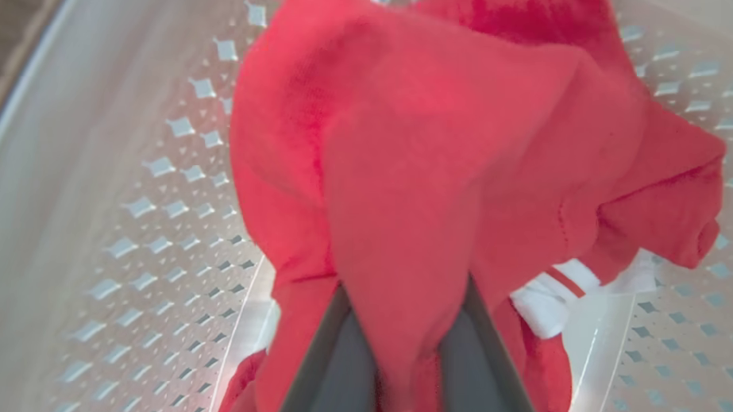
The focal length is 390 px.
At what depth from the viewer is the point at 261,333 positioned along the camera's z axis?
0.205m

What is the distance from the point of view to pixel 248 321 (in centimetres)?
20.1

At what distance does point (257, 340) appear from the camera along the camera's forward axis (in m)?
0.205

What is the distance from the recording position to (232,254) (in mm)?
176
